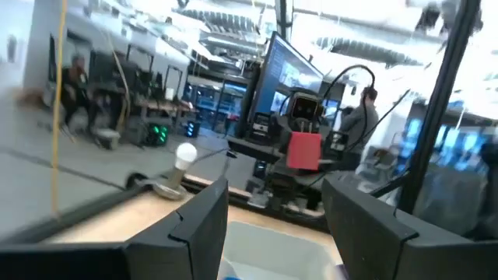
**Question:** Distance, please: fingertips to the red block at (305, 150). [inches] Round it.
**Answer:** 12 in

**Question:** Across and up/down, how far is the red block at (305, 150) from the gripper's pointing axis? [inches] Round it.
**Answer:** 3 in to the right; 4 in down

